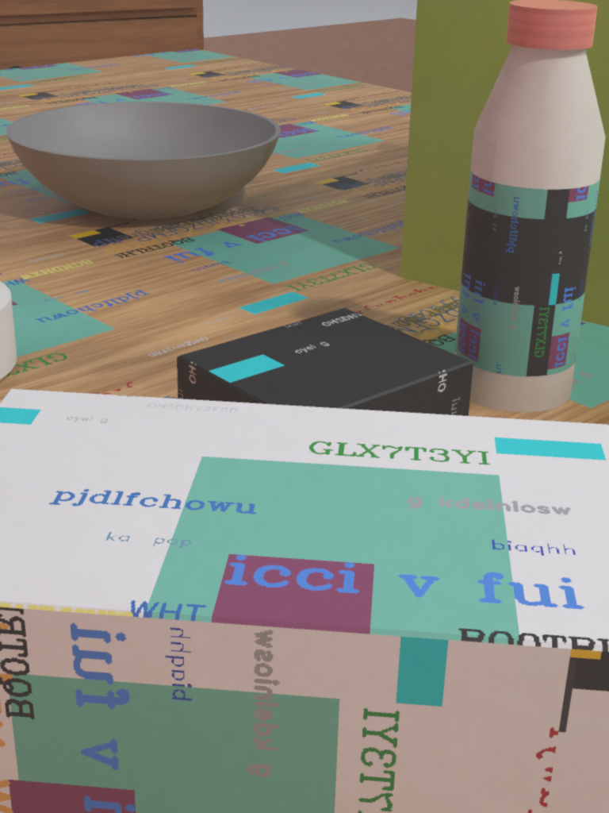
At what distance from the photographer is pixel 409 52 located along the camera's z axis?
17.379 feet

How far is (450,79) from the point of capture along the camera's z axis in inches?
20.70

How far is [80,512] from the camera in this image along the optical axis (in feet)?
0.797

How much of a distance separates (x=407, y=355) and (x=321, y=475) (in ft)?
0.532

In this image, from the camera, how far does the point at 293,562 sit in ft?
0.746

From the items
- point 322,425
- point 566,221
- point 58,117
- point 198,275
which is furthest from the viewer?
point 58,117

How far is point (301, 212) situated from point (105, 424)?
0.420 m

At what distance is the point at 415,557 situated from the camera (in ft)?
0.755

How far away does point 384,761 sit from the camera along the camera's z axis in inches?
8.69

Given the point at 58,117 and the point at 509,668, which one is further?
the point at 58,117

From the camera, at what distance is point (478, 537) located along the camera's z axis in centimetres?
23.7

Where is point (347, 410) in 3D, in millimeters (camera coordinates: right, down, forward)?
(11, 1, 290)

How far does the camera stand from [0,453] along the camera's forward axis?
0.872ft

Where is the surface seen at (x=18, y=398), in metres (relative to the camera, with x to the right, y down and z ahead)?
(-0.073, -0.002, 0.292)

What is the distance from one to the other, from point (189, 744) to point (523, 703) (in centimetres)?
6.5

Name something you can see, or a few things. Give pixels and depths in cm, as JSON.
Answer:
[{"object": "bowl", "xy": [144, 140], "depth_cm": 74.0}]

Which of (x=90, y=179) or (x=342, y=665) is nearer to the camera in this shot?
(x=342, y=665)

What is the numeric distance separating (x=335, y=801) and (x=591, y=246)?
1.138 feet
